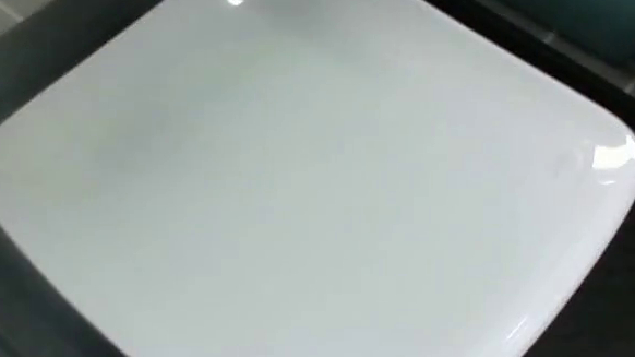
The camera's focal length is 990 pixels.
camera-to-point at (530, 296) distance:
0.433 m.
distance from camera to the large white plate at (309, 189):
0.462 m.
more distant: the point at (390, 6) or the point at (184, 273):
The point at (390, 6).
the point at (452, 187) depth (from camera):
0.468 m.
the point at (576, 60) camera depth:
0.533 m.
